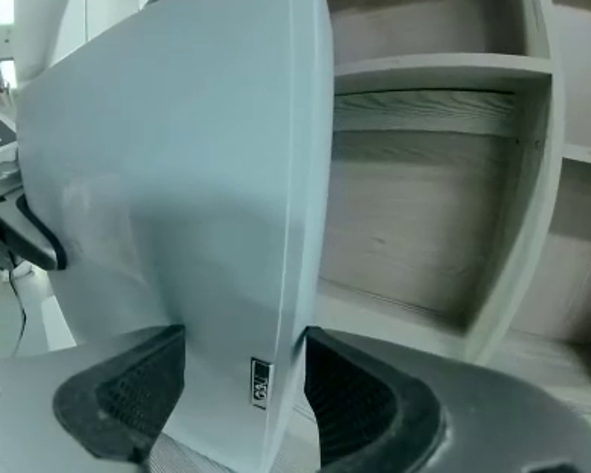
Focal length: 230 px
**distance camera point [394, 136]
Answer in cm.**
about 31.8 cm

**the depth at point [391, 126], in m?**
about 0.305 m

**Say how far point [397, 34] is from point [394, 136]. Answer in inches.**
about 5.8 in

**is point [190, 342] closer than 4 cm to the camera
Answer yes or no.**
no

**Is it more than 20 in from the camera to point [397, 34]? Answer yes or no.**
no

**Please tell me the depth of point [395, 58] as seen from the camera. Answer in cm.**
about 17.4 cm

